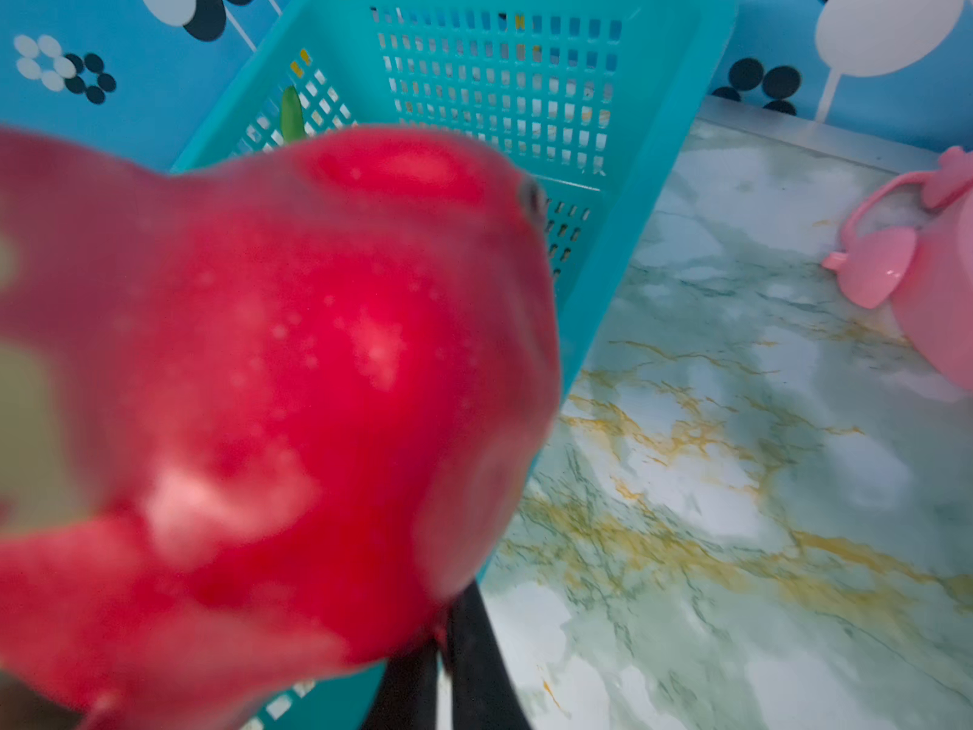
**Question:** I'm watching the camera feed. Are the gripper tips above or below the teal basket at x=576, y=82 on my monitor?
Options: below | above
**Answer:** below

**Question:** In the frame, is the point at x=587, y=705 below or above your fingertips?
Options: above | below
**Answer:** below

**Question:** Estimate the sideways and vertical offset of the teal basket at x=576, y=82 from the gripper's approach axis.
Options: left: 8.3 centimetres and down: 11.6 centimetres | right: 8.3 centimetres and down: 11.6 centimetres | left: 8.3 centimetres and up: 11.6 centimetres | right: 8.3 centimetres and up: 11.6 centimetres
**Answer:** right: 8.3 centimetres and up: 11.6 centimetres

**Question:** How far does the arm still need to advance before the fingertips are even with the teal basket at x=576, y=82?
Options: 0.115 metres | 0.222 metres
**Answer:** 0.222 metres

